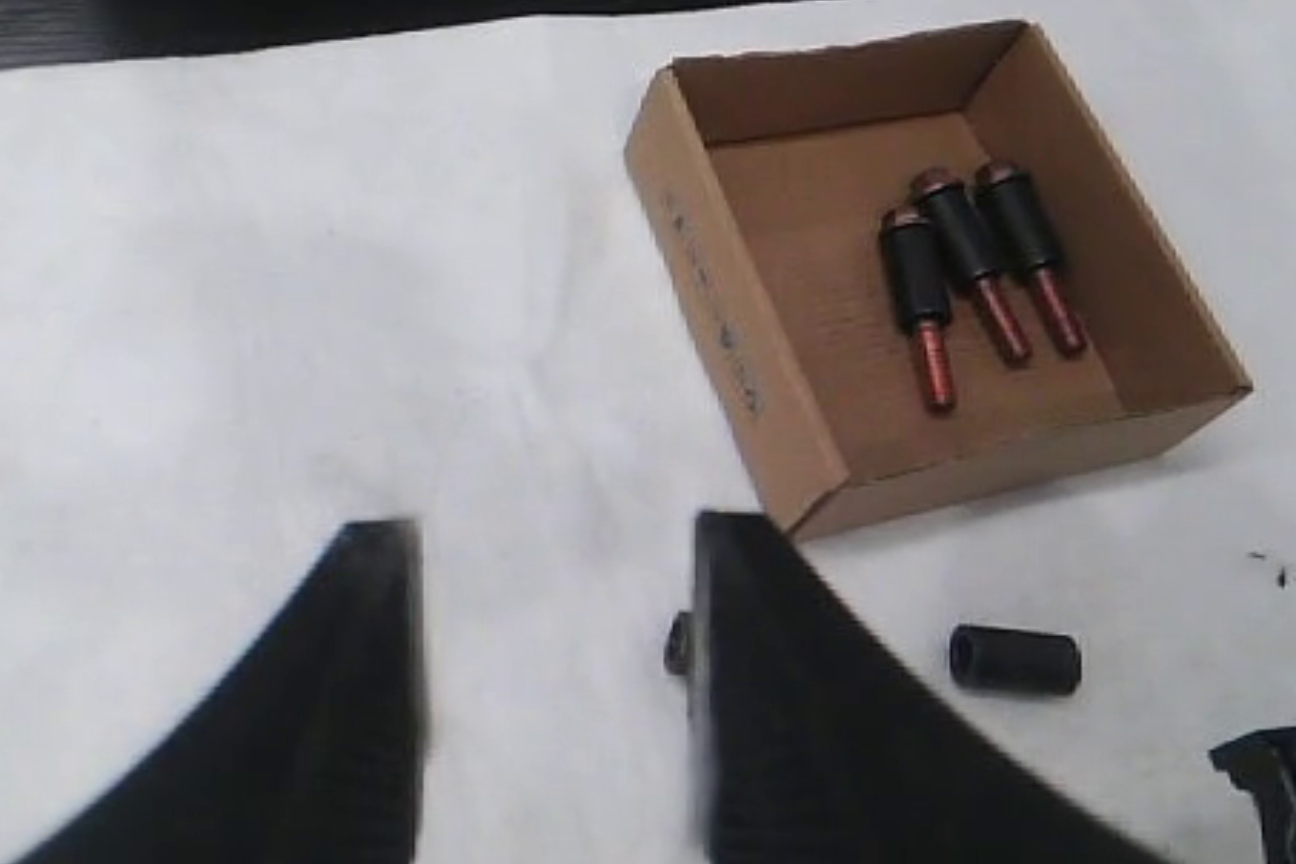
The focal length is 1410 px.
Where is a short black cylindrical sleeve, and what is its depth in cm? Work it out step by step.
Pixel: (1011, 659)
Endpoints: (947, 654), (1080, 670)
Span in pixels = sqrt((1080 - 947)**2 + (670 - 654)**2) = 134 px
Physical span ~ 3.8 cm
Distance = focal length * physical span / span in pixels = 1410 * 3.8 / 134 = 40.0 cm
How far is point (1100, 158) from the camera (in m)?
0.483
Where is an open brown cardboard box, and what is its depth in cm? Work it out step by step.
Pixel: (710, 278)
Endpoints: (851, 47), (1021, 487)
Span in pixels = sqrt((1021 - 851)**2 + (487 - 47)**2) = 472 px
Physical span ~ 15.8 cm
Distance = focal length * physical span / span in pixels = 1410 * 15.8 / 472 = 47.2 cm
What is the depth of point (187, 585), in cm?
39.4
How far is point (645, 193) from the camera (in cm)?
48.7
